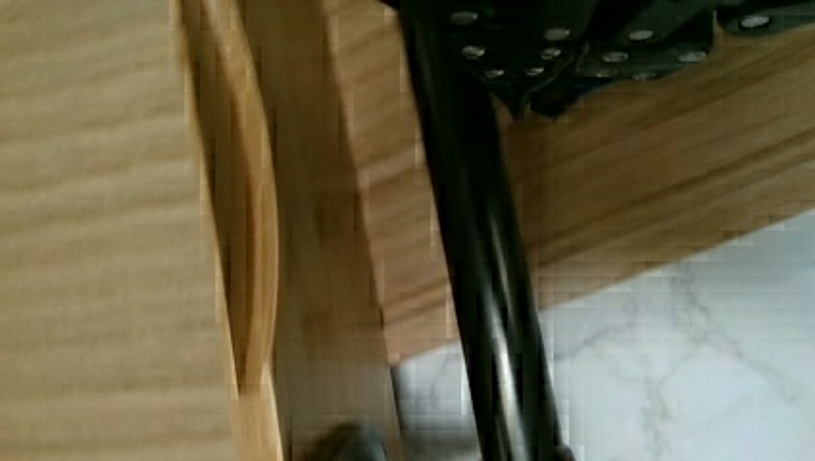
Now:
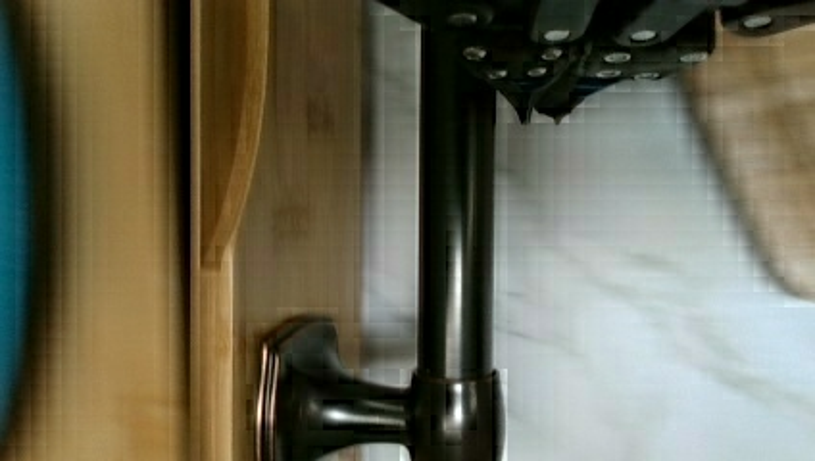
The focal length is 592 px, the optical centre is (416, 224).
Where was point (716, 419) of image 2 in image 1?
out of view
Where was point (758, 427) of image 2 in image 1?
out of view
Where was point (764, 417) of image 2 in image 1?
out of view
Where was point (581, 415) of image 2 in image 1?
out of view
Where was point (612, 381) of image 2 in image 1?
out of view
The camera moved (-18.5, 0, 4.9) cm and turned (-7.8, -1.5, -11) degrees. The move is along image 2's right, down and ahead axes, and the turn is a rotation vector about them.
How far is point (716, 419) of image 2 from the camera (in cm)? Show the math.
In image 1: out of view, so can't triangulate
Depth ≈ 21.5 cm
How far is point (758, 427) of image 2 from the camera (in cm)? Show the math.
In image 1: out of view, so can't triangulate
Depth ≈ 21.1 cm
